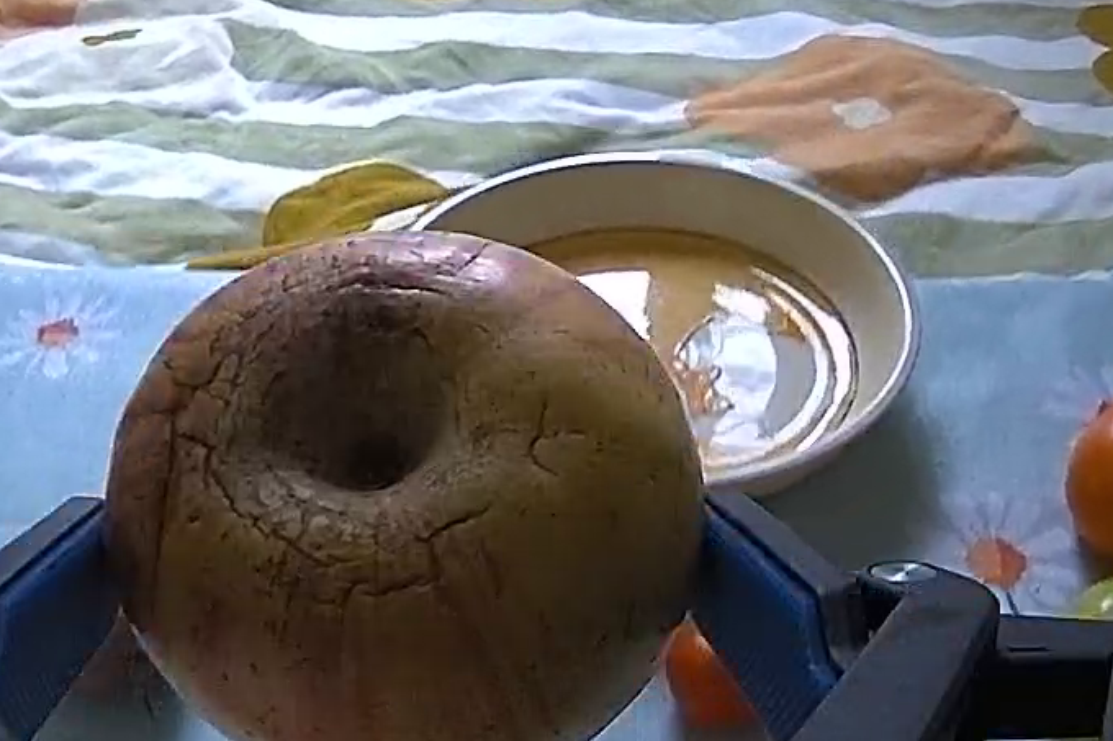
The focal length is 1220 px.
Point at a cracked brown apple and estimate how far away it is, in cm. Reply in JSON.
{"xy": [406, 517], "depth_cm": 11.7}
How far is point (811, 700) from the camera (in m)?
0.099
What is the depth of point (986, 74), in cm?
99.3
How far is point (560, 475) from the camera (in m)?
0.118
